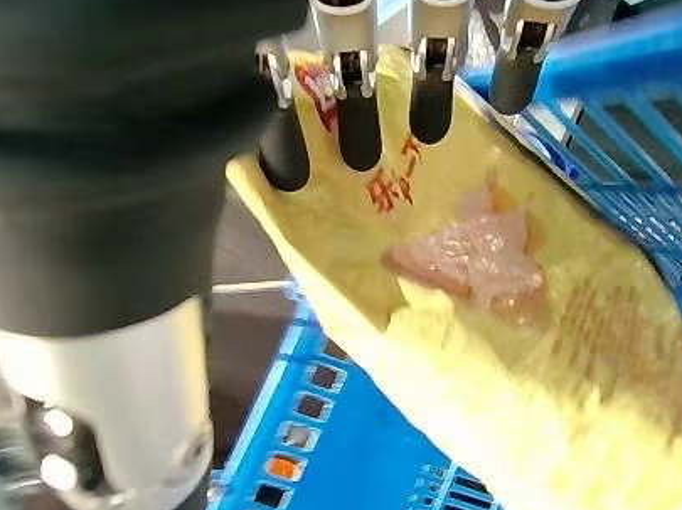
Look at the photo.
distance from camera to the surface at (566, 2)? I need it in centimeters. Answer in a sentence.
Along the camera's viewing axis, the surface at (566, 2) is 12.0 centimeters out.
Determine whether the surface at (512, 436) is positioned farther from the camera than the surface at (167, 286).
yep
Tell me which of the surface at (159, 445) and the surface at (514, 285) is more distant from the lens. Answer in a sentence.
Checking the surface at (159, 445) against the surface at (514, 285), the farther from the camera turns out to be the surface at (514, 285).
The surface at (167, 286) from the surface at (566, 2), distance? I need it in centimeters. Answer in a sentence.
The estimated distance from the surface at (566, 2) to the surface at (167, 286) is 10.9 centimeters.
